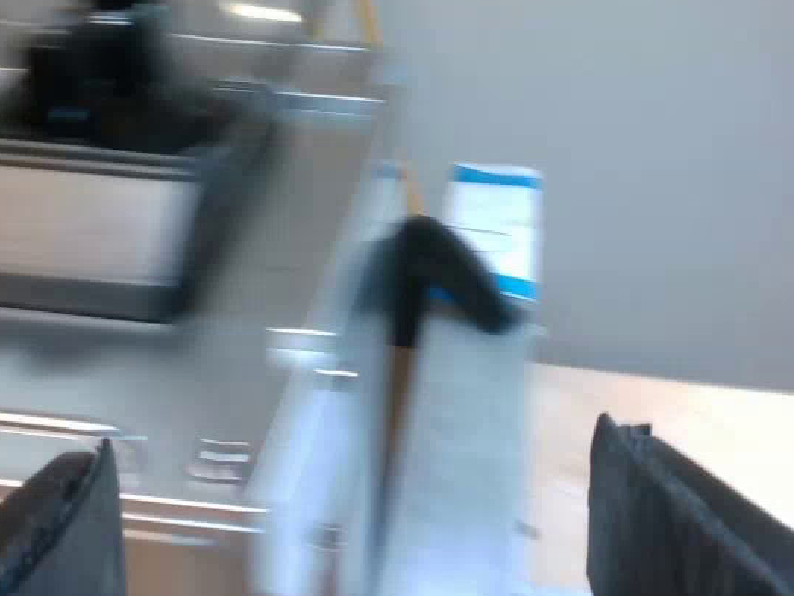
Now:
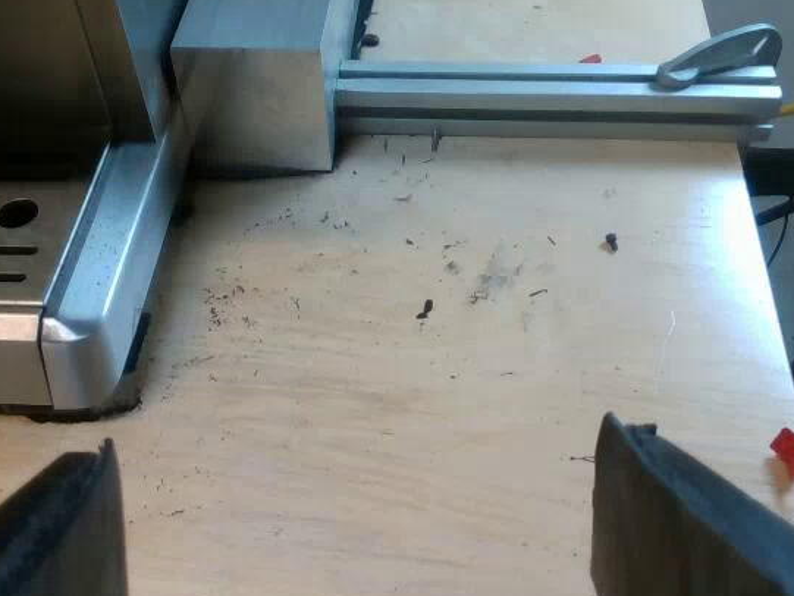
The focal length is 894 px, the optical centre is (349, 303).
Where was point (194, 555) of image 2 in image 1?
out of view
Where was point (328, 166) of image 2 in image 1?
out of view
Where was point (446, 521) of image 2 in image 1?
out of view
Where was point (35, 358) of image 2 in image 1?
out of view
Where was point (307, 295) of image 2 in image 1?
out of view
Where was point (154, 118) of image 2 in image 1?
out of view
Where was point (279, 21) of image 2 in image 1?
[484, 580]
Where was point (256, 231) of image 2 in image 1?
out of view
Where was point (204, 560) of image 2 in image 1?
out of view
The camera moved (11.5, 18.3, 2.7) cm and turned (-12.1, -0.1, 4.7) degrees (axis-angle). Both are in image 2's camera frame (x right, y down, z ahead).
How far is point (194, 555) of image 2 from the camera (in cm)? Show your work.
Same point in image 1: out of view, so can't triangulate
Depth ≈ 36.2 cm
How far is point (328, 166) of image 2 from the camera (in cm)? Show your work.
Same point in image 1: out of view, so can't triangulate
Depth ≈ 50.7 cm
